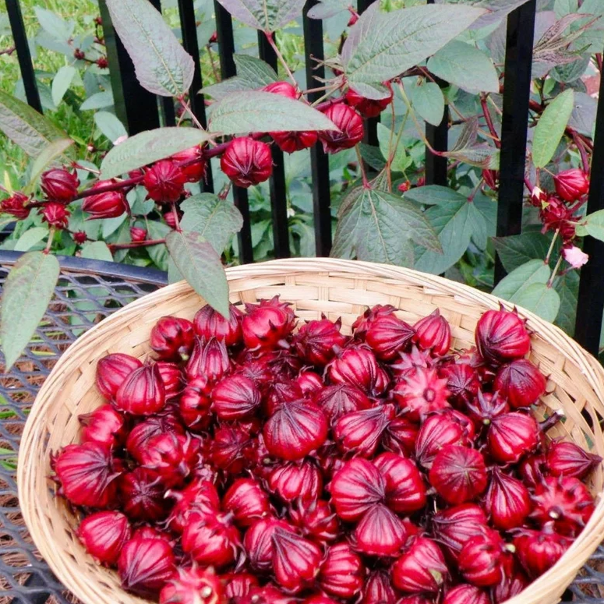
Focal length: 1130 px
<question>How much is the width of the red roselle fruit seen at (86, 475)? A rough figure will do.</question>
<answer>4 cm</answer>
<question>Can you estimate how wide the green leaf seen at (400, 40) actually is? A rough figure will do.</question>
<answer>5 cm</answer>
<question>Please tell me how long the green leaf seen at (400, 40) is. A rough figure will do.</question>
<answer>10 cm</answer>
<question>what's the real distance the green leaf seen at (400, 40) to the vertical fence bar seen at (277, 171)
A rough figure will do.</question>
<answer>37 cm</answer>
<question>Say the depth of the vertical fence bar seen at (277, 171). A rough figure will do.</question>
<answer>108 cm</answer>
